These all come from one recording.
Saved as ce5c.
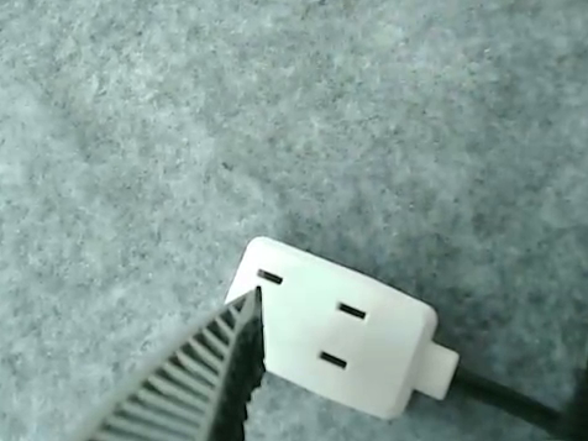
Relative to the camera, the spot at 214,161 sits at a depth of 6.7 inches.
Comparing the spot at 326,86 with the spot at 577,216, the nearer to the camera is the spot at 577,216.
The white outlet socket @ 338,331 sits 5.1 inches from the camera.
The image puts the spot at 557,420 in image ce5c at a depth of 4.9 inches.
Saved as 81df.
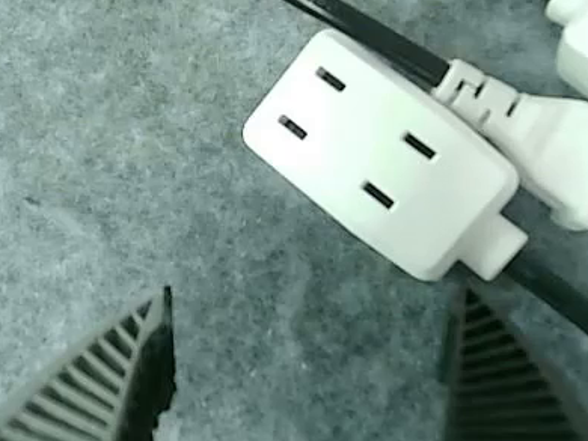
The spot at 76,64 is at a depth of 6.7 inches.
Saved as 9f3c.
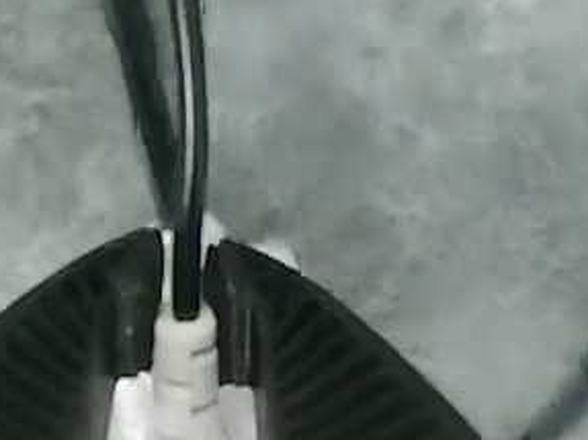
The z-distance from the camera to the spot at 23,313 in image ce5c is 7.1 inches.
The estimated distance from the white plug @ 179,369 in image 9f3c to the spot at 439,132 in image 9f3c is 1.8 inches.
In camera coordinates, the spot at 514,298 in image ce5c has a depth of 5.4 inches.
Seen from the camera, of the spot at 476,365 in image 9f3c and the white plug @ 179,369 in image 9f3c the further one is the spot at 476,365 in image 9f3c.
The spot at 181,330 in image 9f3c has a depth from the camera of 4.8 inches.
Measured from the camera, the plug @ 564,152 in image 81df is 5.0 inches away.
